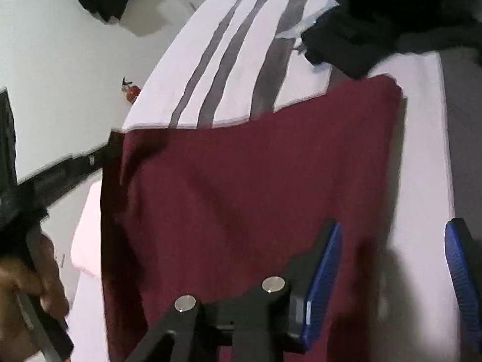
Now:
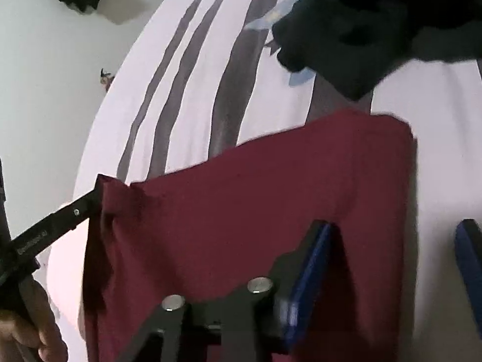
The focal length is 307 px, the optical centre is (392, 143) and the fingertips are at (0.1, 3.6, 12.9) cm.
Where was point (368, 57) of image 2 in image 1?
[366, 52]
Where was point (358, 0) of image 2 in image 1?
[361, 15]
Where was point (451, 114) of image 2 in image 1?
[419, 89]
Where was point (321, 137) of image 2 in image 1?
[339, 100]
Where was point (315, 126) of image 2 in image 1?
[335, 92]
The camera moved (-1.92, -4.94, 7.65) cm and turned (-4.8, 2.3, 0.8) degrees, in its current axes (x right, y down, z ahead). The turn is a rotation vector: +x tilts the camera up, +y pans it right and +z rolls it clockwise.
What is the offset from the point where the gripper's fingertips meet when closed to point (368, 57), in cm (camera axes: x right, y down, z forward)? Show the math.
In image 1: (366, 52)
Lens distortion: small
Corrected for the turn = (366, 52) rotated by (4.8, -2.3, -0.8) degrees = (351, 23)
Disparity in y = 23 - 57 = -34 px
Pixels from centre = 23 - 143 = -120 px
Depth = (focal length * move down - pixels from centre * move ahead) / disparity = (307 * (-4.94) - (-120) * 7.65) / (-34) = (-1516.58 - (-918)) / (-34) = -598.58 / (-34) = 17.6 cm
Right of the camera = (x - centre x) * depth / focal length = (368 - 392) * 17.6 / 307 = -1.4 cm
Down from the camera = (y - centre y) * depth / focal length = (57 - 143) * 17.6 / 307 = -4.9 cm
Offset = (right, down, depth) - fingertips = (-1.4, -4.9, 17.6) - (0.1, 3.6, 12.9) = (-1.5, -8.5, 4.7) cm
Is that point where the fingertips would close? no
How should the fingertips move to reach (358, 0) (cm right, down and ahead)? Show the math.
In image 1: (361, 15)
Lens distortion: too large to triangulate
Depth by eye ~ 16.2 cm
Right of the camera ~ -1.9 cm
Down from the camera ~ -8.2 cm
Offset = (right, down, depth) - fingertips = (-1.9, -8.2, 16.2) - (0.1, 3.6, 12.9) = (-2.0, -11.8, 3.3) cm
Is that point where the fingertips would close? no
